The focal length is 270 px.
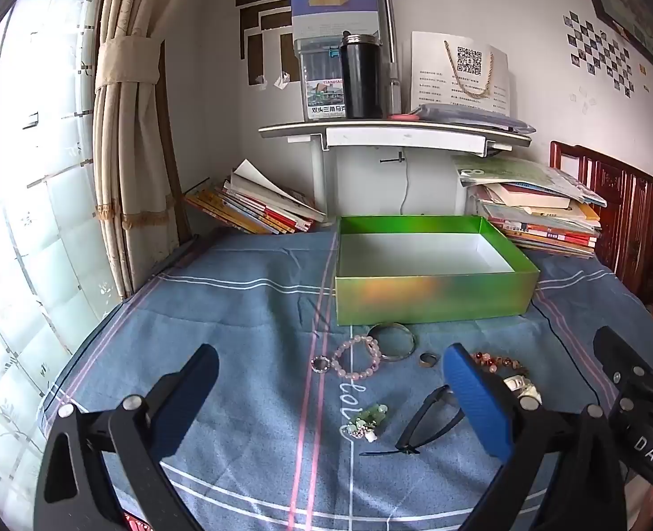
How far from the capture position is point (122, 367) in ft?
0.89

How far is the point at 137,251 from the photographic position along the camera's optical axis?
418 mm

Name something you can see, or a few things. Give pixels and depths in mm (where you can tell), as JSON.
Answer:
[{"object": "purple-stone ring", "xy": [320, 364]}, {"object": "silver bangle", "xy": [392, 341]}, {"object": "curtain", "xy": [125, 162], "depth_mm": 341}, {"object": "red-brown bead bracelet", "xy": [495, 361]}, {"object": "white stand", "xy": [392, 136], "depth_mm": 358}, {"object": "pink bead bracelet", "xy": [357, 356]}]

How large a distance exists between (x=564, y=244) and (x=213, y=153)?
90.6 cm

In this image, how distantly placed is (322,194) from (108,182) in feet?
1.53

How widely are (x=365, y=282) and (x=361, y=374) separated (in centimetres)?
10.1

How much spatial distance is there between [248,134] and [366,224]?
1.369ft

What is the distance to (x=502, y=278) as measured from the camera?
0.948 feet

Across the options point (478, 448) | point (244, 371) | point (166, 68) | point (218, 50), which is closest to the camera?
point (478, 448)

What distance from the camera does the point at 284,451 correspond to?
0.20 m

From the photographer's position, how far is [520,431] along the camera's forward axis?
0.05m

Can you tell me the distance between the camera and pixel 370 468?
0.18 meters

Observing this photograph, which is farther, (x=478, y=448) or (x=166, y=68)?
(x=166, y=68)

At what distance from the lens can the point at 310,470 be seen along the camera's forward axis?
0.18 m

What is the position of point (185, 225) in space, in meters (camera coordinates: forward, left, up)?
(0.560, 0.321, 0.090)

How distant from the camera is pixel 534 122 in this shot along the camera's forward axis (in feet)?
1.72

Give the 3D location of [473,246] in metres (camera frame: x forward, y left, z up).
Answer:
(0.477, -0.285, 0.037)

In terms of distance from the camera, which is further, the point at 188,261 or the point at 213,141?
the point at 213,141
